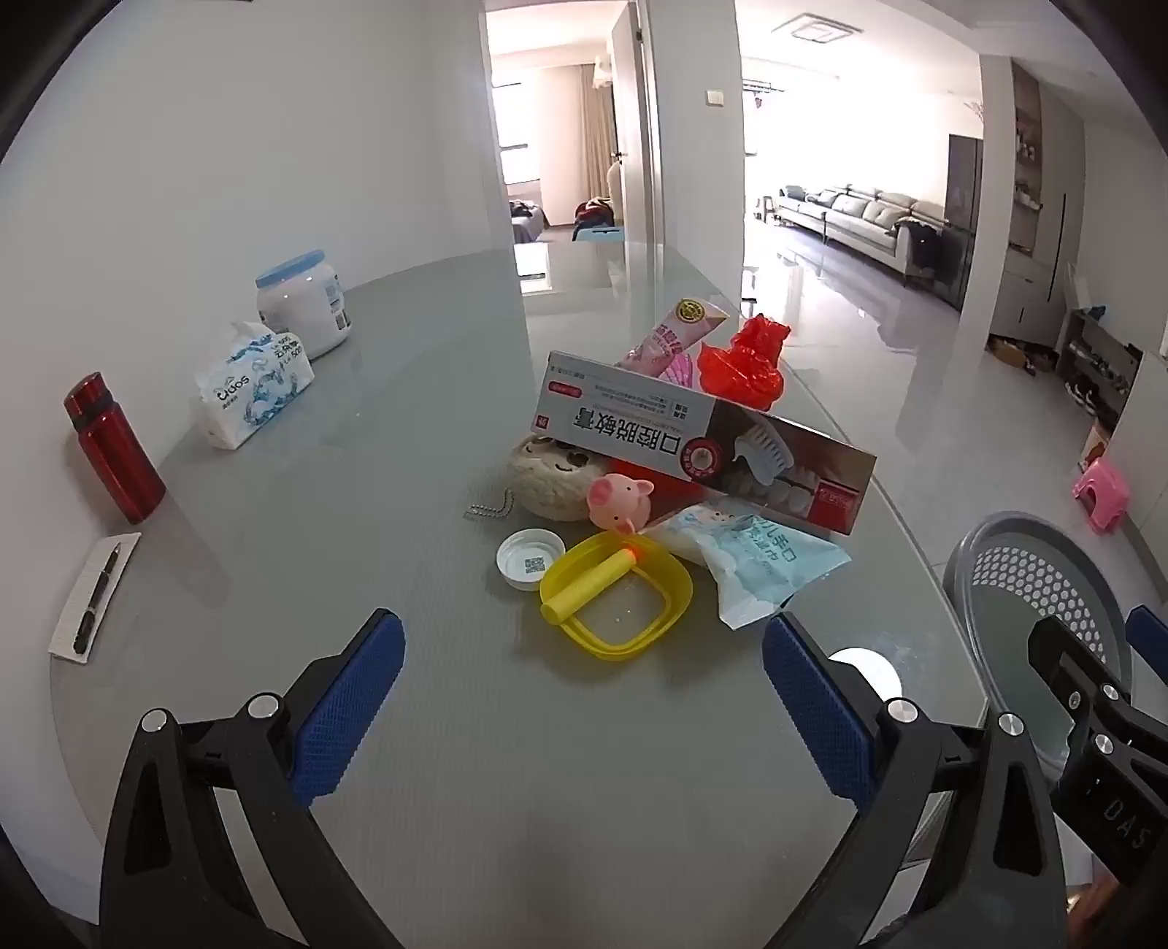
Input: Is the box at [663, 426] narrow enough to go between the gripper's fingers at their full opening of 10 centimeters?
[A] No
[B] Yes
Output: [B]
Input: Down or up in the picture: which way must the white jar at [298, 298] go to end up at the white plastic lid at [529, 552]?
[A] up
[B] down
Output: [B]
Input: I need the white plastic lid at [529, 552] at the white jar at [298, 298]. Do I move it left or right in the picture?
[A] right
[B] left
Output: [B]
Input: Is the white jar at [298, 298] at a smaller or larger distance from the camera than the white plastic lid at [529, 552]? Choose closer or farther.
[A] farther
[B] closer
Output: [A]
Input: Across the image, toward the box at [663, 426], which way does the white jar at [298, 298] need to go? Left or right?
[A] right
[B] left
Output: [A]
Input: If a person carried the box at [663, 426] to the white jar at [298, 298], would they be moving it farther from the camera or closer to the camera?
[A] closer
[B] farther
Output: [B]
